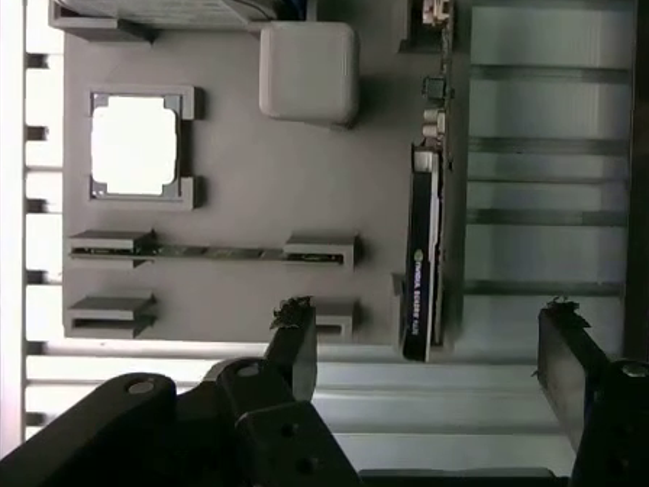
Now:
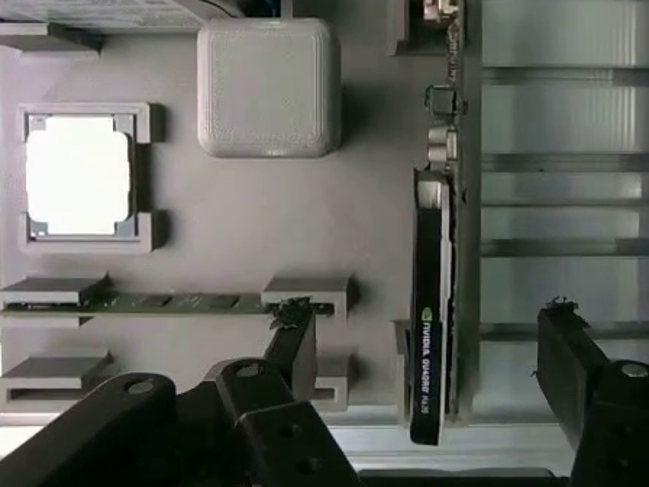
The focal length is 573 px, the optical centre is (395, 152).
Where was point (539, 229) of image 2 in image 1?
[516, 201]
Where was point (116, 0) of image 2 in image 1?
[181, 3]
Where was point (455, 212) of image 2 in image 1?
[443, 175]
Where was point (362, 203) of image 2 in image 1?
[368, 175]
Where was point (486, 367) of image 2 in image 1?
[467, 317]
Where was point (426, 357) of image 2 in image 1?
[416, 290]
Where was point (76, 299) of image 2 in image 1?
[130, 246]
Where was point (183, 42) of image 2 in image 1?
[222, 37]
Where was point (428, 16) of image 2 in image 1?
[425, 21]
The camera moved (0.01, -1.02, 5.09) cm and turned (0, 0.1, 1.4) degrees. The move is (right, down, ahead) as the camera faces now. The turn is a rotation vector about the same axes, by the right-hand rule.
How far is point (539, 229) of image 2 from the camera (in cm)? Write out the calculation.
In image 1: (516, 201)
Lens distortion: small
Corrected for the turn = (516, 201) rotated by (0, -0.1, -1.4) degrees = (516, 198)
Disparity in y = 198 - 229 = -31 px
Pixels from centre = 198 - 152 = 46 px
Depth = (focal length × move down - pixels from centre × move ahead) / disparity = (573 × (-1.02) - 46 × 5.09) / (-31) = (-584.46 - 234.14) / (-31) = -818.6 / (-31) = 26.4 cm
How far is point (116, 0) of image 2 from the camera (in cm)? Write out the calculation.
In image 1: (181, 3)
Lens distortion: small
Corrected for the turn = (181, 3) rotated by (0, -0.1, -1.4) degrees = (176, 8)
Disparity in x = 176 - 116 = 60 px
Pixels from centre = 176 - 395 = -219 px
Depth = (focal length × move right - pixels from centre × move ahead) / disparity = (573 × 0.01 - (-219) × 5.09) / 60 = (5.73 - (-1114.71)) / 60 = 1120.44 / 60 = 18.7 cm
